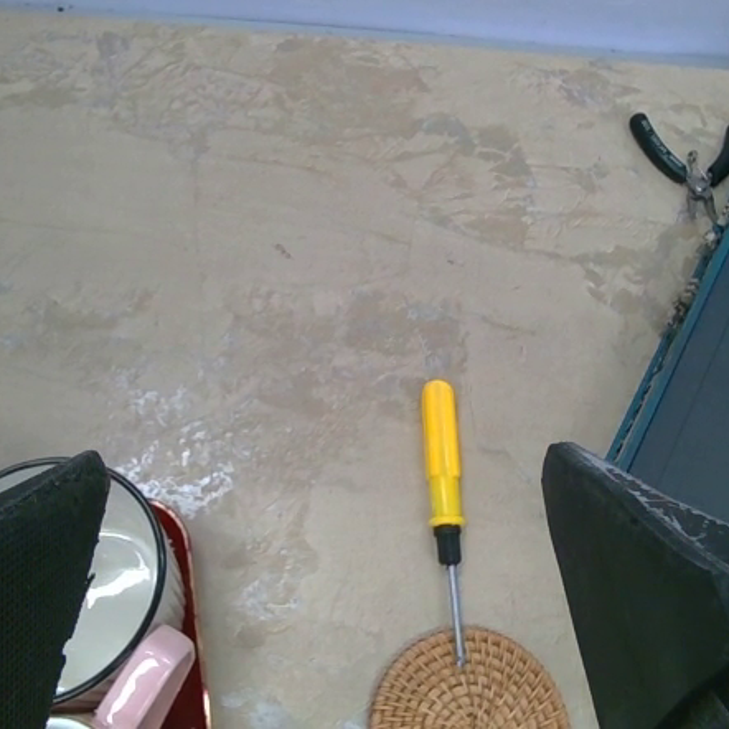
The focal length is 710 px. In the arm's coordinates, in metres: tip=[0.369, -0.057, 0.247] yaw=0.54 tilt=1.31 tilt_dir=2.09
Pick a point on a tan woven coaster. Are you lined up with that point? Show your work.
Tan woven coaster: at (493, 695)
Going straight down, the gripper lands at: (307, 604)
Offset right in the picture ≈ 0.092 m
Offset up in the picture ≈ -0.041 m
Picture right, in the arm's axes = (cos(yaw), sin(yaw)) = (cos(0.54), sin(0.54)) = (0.858, 0.514)
Picture up, in the arm's axes = (-sin(yaw), cos(yaw)) = (-0.514, 0.858)
Move = offset right × picture right + offset up × picture up = 0.092 × (0.858, 0.514) + (-0.041) × (-0.514, 0.858) = (0.100, 0.012) m
New position = tip + move = (0.369, -0.057) + (0.100, 0.012) = (0.469, -0.045) m
Distance to move = √(0.100² + 0.012²) = 0.101 m
Lined up (within 0.02 m)? 0.101 ≥ 0.02, so no
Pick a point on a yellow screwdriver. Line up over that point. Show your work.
Yellow screwdriver: at (441, 416)
Going straight down, the gripper lands at: (307, 604)
Offset right in the picture ≈ 0.068 m
Offset up in the picture ≈ 0.097 m
Picture right, in the arm's axes = (cos(yaw), sin(yaw)) = (cos(0.54), sin(0.54)) = (0.858, 0.514)
Picture up, in the arm's axes = (-sin(yaw), cos(yaw)) = (-0.514, 0.858)
Move = offset right × picture right + offset up × picture up = 0.068 × (0.858, 0.514) + 0.097 × (-0.514, 0.858) = (0.008, 0.118) m
New position = tip + move = (0.369, -0.057) + (0.008, 0.118) = (0.377, 0.061) m
Distance to move = √(0.008² + 0.118²) = 0.118 m
Already lined up (within 0.02 m)? 0.118 ≥ 0.02, so no
